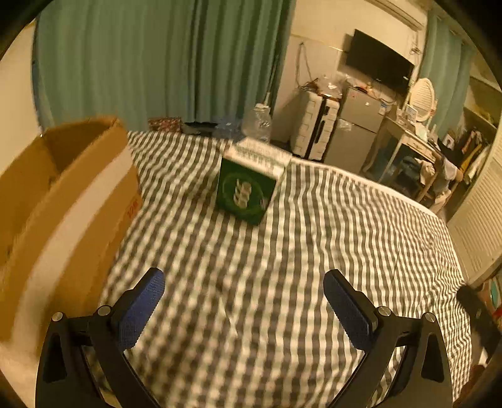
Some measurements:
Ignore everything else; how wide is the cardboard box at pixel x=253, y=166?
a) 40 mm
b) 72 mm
b) 72 mm

